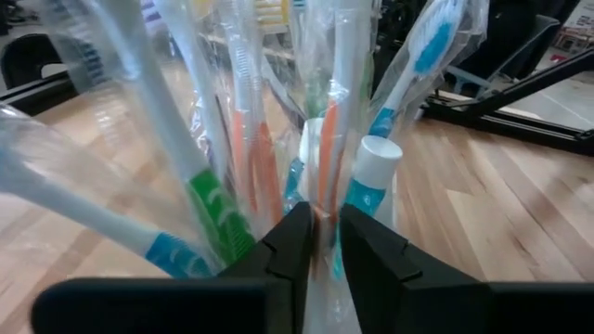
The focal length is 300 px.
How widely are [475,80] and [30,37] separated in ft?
5.807

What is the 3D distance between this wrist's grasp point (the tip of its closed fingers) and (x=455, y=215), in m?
0.223

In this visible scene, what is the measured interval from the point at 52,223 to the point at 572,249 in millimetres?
419

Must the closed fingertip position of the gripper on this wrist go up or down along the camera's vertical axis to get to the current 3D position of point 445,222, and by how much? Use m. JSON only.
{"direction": "down", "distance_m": 0.029}

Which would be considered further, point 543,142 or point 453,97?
point 453,97

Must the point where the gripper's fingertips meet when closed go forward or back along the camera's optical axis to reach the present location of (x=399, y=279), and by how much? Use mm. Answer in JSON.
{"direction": "back", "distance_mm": 51}

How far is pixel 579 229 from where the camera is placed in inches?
11.98

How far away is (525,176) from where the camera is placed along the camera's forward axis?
1.254ft

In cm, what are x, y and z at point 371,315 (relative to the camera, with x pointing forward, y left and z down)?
(7.4, -1.8, 3.6)

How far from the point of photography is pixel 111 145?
0.263m

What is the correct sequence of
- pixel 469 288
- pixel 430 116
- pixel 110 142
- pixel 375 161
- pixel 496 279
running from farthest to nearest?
pixel 430 116 → pixel 110 142 → pixel 496 279 → pixel 375 161 → pixel 469 288

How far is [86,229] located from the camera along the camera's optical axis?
18.8 cm

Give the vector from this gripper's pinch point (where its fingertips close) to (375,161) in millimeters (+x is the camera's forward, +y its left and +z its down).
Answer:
(22, -23, -23)

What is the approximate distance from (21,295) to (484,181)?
41.2 cm

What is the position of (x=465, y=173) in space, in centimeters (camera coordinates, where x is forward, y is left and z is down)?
(35.7, -19.8, 0.5)

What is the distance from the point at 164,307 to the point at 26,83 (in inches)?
16.05

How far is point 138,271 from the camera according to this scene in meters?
0.174

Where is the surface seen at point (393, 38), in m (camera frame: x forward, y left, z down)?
(0.426, -0.135, -0.187)

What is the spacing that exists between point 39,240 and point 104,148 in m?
0.105

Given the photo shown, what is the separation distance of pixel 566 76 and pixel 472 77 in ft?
4.221

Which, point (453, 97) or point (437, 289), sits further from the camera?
point (453, 97)

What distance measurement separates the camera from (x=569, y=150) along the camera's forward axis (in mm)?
492

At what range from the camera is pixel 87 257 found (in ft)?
0.567

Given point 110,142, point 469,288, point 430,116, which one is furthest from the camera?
point 430,116

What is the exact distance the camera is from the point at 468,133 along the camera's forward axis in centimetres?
46.9

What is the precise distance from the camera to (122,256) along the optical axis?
0.585 feet

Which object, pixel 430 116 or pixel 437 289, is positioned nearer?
pixel 437 289
